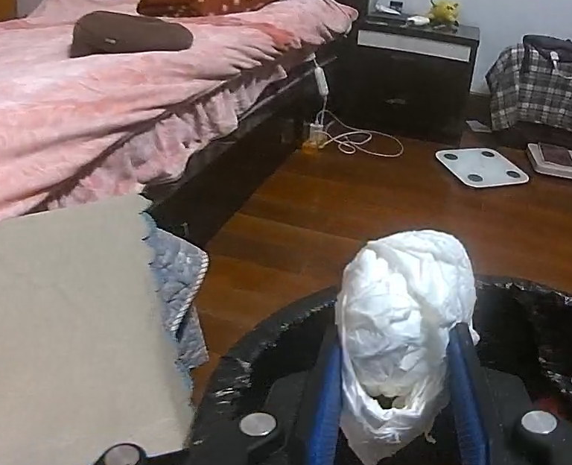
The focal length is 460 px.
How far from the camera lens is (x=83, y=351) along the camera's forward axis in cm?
29.2

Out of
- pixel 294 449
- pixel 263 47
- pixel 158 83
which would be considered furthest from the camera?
pixel 263 47

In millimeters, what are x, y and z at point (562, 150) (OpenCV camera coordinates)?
(1152, -349, 1653)

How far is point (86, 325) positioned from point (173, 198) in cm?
69.6

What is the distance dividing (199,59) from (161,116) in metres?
0.200

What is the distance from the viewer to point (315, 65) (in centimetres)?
159.7

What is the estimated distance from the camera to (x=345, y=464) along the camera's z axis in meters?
0.308

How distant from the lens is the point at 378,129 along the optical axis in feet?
6.088

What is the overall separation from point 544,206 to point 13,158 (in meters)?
1.515

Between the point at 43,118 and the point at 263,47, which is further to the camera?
the point at 263,47

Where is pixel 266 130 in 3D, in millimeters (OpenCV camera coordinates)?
(-67, -311, 1398)

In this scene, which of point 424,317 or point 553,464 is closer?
point 553,464

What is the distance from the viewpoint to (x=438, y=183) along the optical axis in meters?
1.500

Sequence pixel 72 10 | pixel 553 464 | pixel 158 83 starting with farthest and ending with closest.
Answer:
pixel 72 10 → pixel 158 83 → pixel 553 464

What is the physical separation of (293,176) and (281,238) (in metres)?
0.352

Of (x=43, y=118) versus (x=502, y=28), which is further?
(x=502, y=28)

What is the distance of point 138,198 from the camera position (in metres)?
0.471

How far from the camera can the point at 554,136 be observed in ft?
5.476

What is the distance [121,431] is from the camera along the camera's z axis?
0.242 metres

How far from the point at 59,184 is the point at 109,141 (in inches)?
5.72

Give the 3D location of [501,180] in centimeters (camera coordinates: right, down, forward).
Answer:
(76.5, -18.7, 150.1)

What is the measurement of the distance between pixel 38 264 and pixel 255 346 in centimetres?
23.4

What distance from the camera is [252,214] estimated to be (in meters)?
1.352
